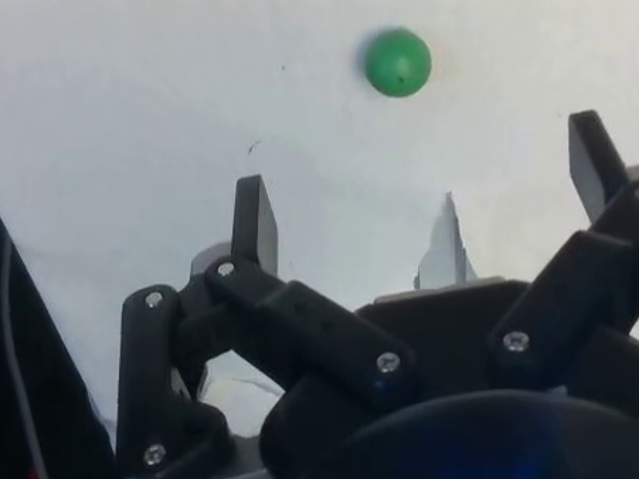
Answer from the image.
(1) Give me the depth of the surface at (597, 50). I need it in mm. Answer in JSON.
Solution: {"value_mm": 591}
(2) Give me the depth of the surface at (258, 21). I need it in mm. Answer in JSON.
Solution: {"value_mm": 591}
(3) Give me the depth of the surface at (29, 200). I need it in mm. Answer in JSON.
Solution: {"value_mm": 711}
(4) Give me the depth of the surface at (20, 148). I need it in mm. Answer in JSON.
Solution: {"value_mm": 676}
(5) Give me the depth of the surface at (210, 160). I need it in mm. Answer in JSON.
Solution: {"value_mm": 672}
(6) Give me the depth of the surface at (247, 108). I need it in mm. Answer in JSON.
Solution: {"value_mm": 638}
